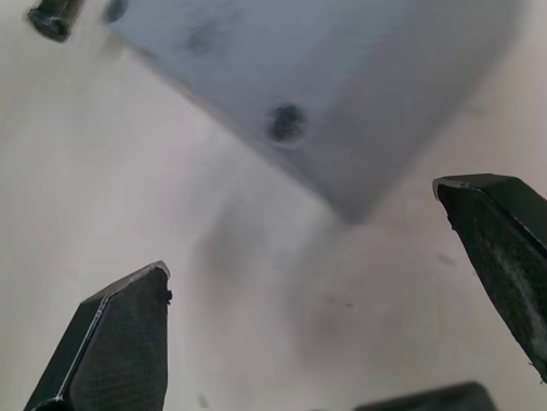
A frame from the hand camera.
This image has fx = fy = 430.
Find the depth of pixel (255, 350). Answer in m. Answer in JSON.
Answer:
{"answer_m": 0.121}
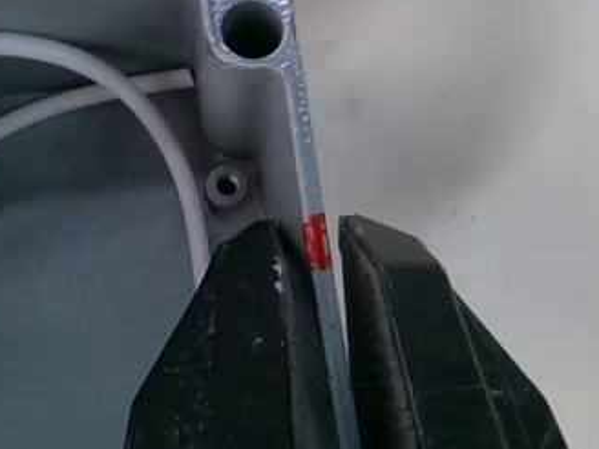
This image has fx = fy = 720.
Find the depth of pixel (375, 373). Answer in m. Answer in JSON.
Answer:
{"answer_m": 0.074}
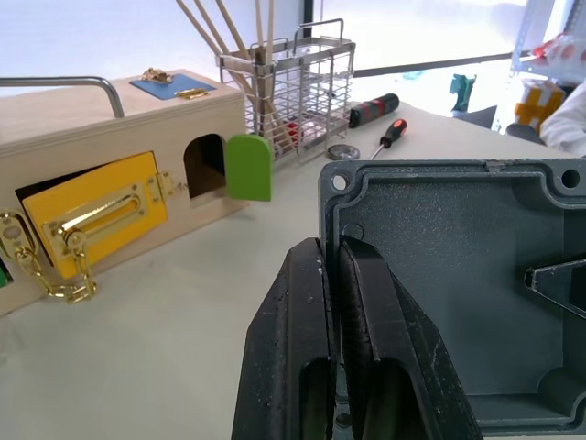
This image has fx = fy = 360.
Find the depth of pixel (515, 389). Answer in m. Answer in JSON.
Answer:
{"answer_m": 0.109}
